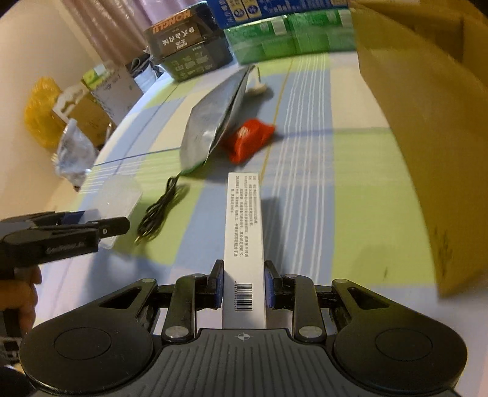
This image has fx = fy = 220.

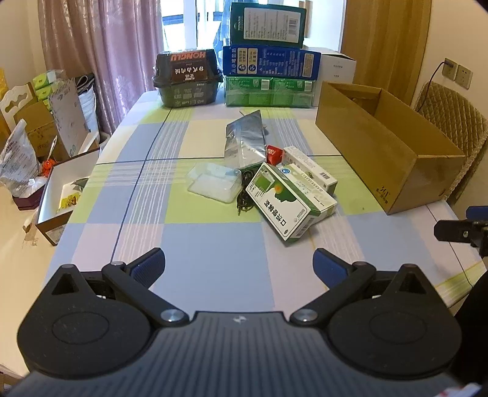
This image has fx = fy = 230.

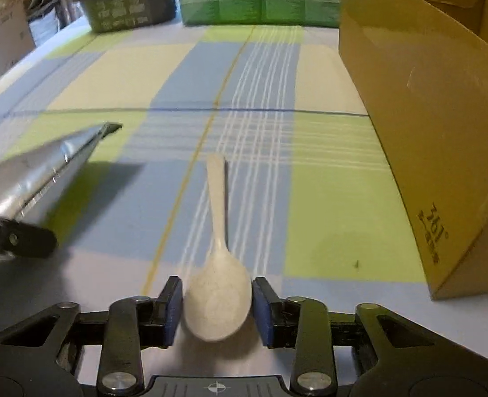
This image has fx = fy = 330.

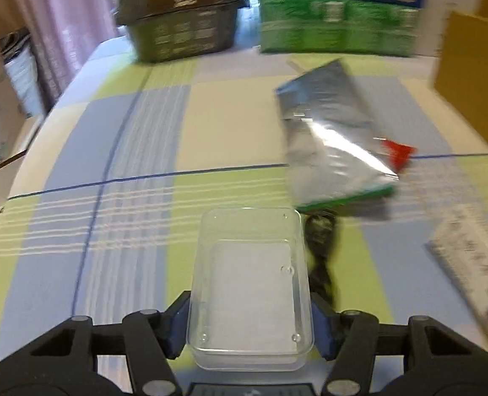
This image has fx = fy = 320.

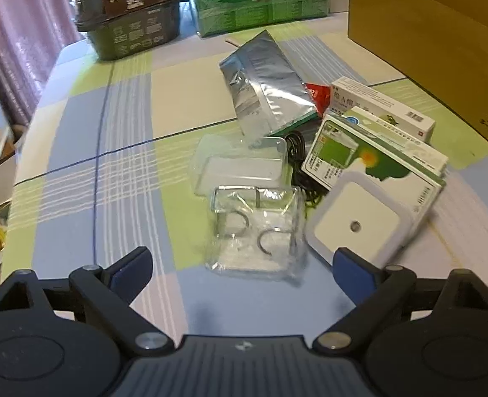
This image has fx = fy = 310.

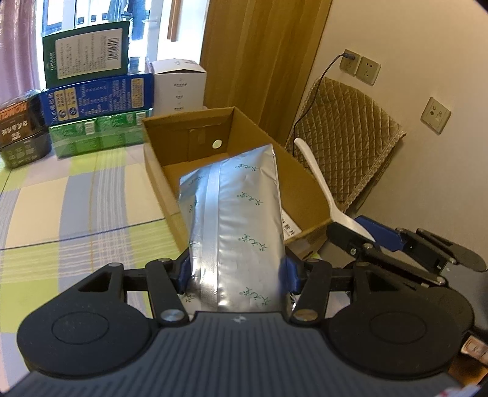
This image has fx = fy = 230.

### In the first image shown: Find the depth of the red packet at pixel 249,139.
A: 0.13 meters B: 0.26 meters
B

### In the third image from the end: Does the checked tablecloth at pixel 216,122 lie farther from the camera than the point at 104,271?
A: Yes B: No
A

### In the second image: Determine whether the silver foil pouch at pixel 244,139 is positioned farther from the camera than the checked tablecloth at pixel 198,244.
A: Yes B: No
A

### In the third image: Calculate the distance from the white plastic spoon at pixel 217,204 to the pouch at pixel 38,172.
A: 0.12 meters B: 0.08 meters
A

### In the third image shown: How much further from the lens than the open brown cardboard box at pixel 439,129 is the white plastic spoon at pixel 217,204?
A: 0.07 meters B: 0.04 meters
A

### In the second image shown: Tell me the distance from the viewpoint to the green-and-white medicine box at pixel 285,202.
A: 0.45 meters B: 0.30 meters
B

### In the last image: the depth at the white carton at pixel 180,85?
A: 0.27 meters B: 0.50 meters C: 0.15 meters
B

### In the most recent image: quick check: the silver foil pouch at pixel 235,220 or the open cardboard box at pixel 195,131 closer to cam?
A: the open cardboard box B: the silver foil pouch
B

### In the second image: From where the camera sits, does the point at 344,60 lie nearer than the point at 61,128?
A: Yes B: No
A

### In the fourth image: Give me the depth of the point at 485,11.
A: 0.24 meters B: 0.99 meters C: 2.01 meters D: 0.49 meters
D

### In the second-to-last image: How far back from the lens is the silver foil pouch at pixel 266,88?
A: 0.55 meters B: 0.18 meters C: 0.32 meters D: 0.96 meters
C

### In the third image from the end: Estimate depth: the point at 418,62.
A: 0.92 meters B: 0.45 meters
B

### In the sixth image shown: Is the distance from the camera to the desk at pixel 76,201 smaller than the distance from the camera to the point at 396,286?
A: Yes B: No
B

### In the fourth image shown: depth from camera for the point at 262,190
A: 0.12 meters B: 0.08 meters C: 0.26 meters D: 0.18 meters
C

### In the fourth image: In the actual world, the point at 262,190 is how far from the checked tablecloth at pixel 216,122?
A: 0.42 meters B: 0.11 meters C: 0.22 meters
B

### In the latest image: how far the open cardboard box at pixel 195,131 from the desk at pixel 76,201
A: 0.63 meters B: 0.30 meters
B

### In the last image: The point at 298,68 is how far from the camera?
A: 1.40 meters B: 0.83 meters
B

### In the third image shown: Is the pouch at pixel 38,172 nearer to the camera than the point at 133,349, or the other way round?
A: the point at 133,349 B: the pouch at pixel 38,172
A

